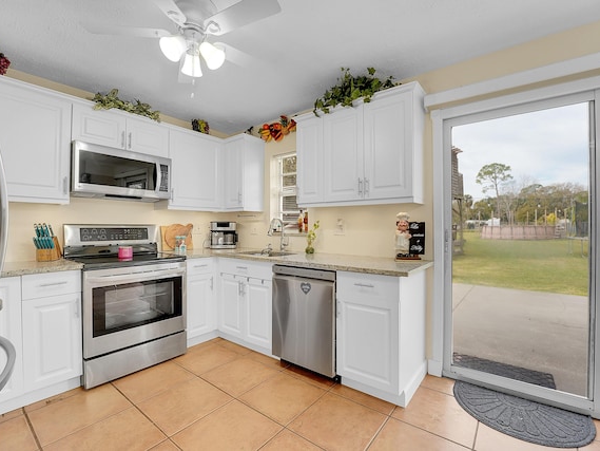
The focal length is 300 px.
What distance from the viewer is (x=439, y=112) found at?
2.44 meters

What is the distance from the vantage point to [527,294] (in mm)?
2175

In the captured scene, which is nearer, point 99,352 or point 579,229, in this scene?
point 579,229

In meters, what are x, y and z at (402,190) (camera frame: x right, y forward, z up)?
(0.81, 2.33, 0.28)

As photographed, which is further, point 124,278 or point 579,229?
point 124,278

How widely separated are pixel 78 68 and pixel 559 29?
3591 mm

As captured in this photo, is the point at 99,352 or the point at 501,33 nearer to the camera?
the point at 501,33

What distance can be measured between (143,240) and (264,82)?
208 centimetres

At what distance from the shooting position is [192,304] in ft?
9.97

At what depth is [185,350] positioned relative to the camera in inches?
114

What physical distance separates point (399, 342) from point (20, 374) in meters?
2.55

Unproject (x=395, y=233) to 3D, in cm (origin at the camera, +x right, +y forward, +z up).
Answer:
(83, 255, -7)

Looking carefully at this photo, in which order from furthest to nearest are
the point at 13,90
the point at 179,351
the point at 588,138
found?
the point at 179,351
the point at 13,90
the point at 588,138

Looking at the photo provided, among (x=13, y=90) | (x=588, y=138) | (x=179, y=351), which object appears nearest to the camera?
(x=588, y=138)

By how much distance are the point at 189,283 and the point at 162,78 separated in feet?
6.25

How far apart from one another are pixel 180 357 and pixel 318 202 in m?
1.95

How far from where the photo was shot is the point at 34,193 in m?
2.42

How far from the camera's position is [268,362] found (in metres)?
2.71

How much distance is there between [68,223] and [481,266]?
364 centimetres

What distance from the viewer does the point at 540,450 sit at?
5.22 feet

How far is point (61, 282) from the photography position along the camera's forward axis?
2251mm

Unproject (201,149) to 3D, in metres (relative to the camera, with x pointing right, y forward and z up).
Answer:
(-1.15, 3.59, 0.90)

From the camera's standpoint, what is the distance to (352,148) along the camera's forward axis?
259 centimetres
